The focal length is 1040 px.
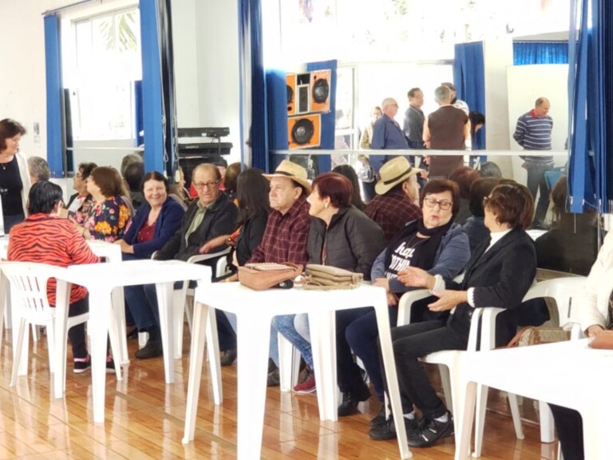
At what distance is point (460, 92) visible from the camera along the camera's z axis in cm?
527

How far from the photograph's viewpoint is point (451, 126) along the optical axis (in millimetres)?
5343

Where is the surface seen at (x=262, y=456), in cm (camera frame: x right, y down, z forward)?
(-17, 88, 404)

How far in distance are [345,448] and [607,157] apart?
1606 mm

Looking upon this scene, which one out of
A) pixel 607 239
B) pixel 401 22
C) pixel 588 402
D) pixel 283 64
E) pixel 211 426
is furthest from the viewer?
pixel 283 64

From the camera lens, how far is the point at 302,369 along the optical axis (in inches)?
216

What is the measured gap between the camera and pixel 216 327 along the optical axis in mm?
5151

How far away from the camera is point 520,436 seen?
4167 millimetres

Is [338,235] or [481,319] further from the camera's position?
[338,235]

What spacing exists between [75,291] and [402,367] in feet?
6.43

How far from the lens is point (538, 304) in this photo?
14.1 feet

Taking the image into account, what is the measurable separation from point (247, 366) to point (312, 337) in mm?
969

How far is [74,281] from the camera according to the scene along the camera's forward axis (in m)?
4.67

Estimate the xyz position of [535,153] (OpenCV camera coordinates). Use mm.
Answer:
(1055, -352, 4779)

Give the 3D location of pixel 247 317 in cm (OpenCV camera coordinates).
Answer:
(-21, 31, 368)

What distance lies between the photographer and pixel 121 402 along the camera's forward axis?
497cm

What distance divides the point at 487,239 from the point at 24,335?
2551mm

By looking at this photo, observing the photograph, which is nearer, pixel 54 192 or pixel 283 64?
pixel 54 192

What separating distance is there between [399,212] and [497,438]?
52.5 inches

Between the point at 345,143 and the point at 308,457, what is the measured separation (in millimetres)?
2613

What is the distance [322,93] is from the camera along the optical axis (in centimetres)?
646

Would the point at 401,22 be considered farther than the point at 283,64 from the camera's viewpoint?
No

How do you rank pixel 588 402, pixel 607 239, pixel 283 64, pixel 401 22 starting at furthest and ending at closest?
pixel 283 64, pixel 401 22, pixel 607 239, pixel 588 402
